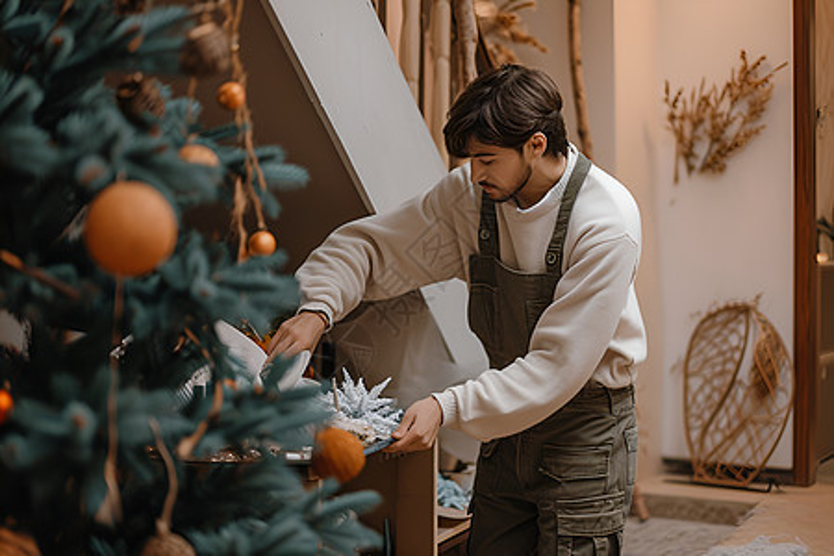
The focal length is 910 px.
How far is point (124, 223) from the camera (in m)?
0.669
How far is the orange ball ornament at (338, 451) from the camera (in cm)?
103.5
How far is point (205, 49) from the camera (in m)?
0.762
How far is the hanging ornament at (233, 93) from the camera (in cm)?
84.1
